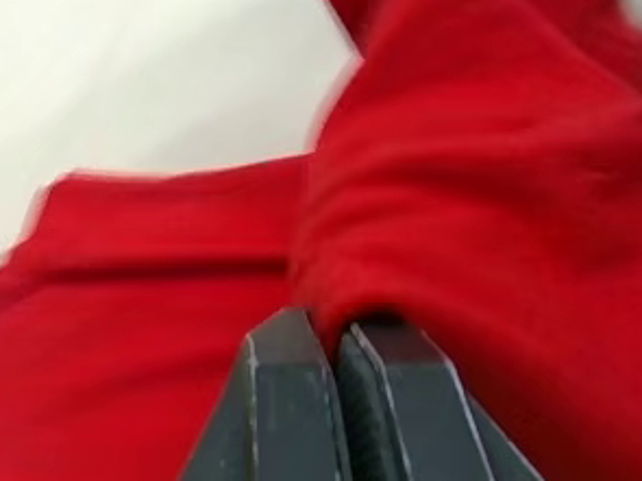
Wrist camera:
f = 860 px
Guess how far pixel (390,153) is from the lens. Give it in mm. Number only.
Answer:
124
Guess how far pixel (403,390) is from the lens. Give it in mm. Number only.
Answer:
72
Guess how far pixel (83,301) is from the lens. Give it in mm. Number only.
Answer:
286
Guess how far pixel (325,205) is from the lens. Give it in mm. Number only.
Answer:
119
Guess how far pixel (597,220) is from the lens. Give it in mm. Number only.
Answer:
123
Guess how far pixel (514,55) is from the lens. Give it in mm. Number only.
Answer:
152
